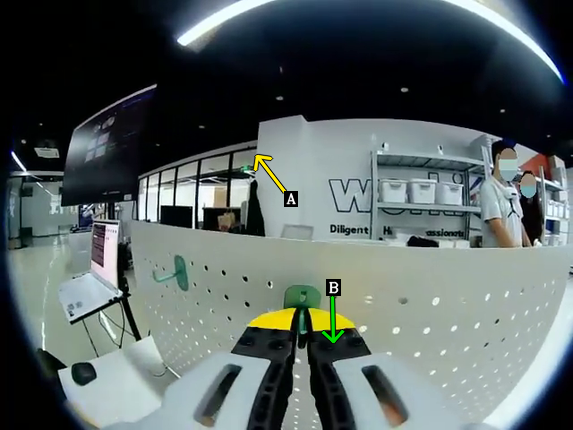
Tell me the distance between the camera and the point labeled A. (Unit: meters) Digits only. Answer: 2.798
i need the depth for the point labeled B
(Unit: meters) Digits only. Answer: 0.068
